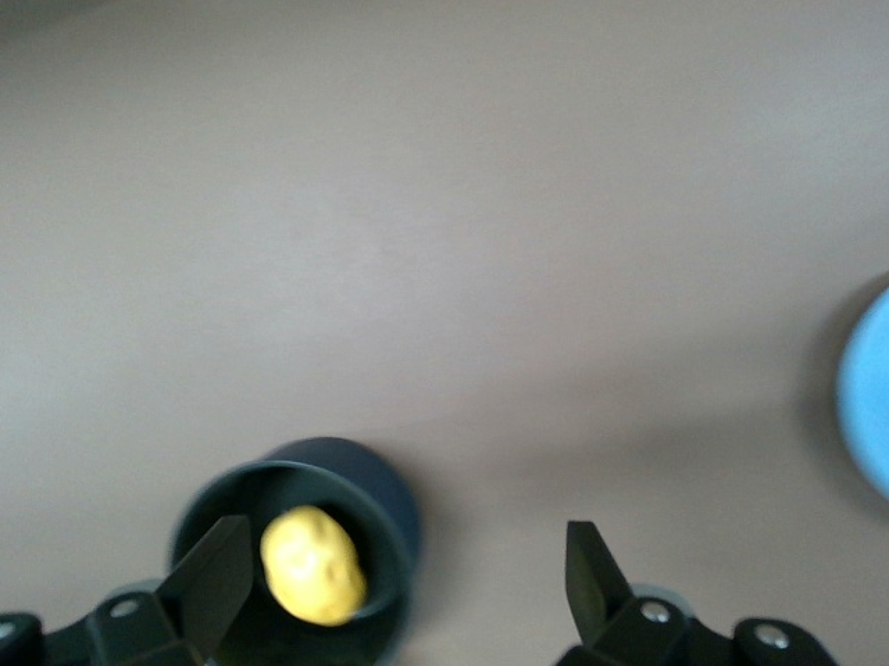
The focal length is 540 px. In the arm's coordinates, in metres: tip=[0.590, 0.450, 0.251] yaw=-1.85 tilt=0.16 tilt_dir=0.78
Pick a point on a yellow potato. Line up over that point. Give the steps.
Yellow potato: at (316, 582)
Going straight down, the gripper lands at: (476, 398)
Offset right in the image ≈ -0.110 m
Offset up in the image ≈ -0.122 m
Image right, in the arm's axes = (cos(yaw), sin(yaw)) = (cos(-1.85), sin(-1.85)) = (-0.276, -0.961)
Image up, in the arm's axes = (-sin(yaw), cos(yaw)) = (0.961, -0.276)
Move = offset right * image right + offset up * image up = -0.110 * (-0.276, -0.961) + (-0.122) * (0.961, -0.276) = (-0.087, 0.139) m
Goal = tip + move = (0.590, 0.450) + (-0.087, 0.139) = (0.503, 0.589) m
Distance to move = sqrt((-0.087)^2 + 0.139^2) = 0.164 m
Lined up before moving (within 0.02 m)? 0.164 >= 0.02, so no
